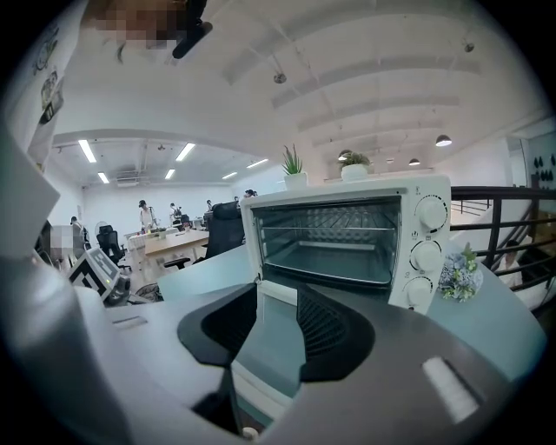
Q1. What distance separates the spot at (332, 103) from the camera in meters?
A1. 2.6

Q2. In the actual world, the spot at (255, 152) is how far from the spot at (332, 103) in meters?
A2. 2.5

Q3. The spot at (282, 216) — depth in meters?
A3. 0.4

